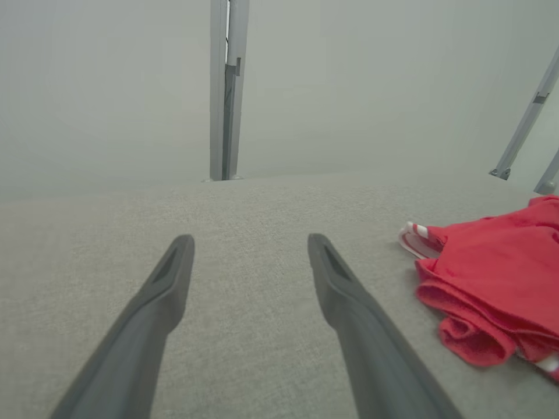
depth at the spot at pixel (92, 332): 16.5 centimeters
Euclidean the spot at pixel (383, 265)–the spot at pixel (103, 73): 55.8 centimeters
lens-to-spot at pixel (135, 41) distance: 48.8 centimeters
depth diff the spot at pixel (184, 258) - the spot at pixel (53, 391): -4.5 centimeters
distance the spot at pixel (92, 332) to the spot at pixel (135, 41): 51.8 centimeters
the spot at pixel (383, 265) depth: 25.7 centimeters
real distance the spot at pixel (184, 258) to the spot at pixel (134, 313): 2.4 centimeters
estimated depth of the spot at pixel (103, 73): 49.3 centimeters
